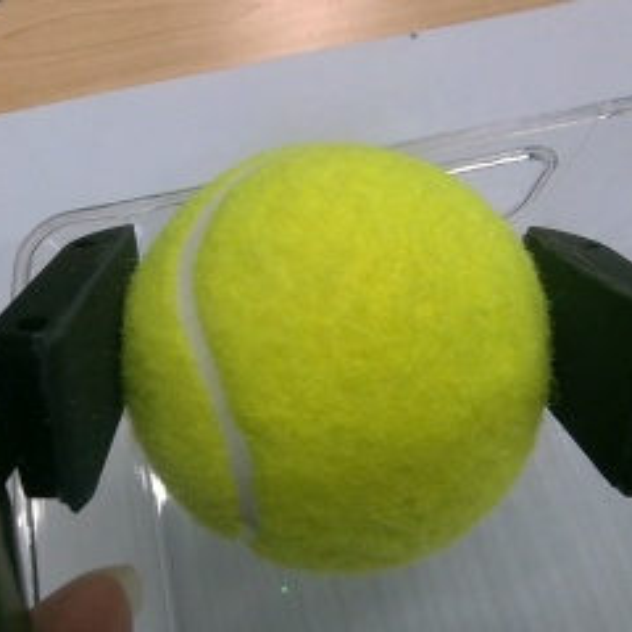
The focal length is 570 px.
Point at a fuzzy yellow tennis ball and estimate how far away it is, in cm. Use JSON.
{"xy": [335, 351], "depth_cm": 7.9}
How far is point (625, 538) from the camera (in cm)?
15.7
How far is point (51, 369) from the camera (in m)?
0.076
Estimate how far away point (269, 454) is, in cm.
8.0
